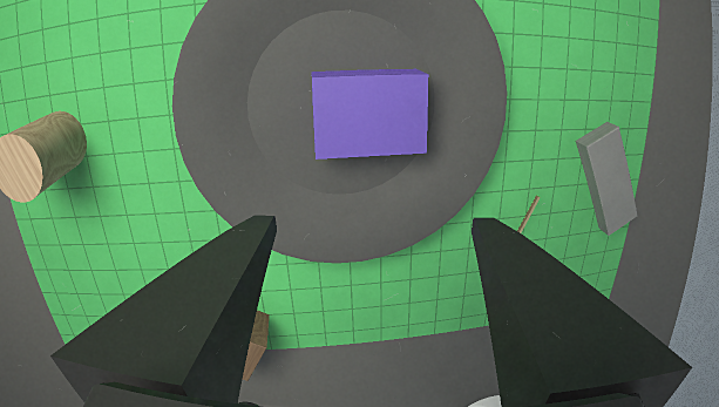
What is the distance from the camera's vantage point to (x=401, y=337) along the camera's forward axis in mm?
376

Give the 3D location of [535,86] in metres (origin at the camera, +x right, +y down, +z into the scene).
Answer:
(0.131, -0.086, 0.296)

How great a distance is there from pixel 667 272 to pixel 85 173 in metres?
0.575

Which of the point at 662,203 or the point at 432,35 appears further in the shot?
the point at 662,203

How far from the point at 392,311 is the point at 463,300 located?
0.064m

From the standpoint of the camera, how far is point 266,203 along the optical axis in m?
0.297

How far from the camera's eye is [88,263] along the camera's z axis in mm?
312

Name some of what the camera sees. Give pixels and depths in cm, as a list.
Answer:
- cylinder (38, 155): 21.2 cm
- block (370, 113): 25.7 cm
- plate (332, 29): 26.2 cm

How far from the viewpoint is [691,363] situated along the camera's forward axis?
1.742 meters

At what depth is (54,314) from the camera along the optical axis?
1.080 feet

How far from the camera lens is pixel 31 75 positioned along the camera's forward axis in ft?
0.811

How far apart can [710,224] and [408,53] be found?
176.0 cm

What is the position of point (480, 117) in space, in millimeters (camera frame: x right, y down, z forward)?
(83, -58, 286)

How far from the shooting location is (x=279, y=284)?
1.110 feet

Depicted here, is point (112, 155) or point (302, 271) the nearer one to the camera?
point (112, 155)

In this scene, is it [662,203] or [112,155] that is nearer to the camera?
[112,155]

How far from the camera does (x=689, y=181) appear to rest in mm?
353

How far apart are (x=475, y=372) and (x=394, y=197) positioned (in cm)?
22.3
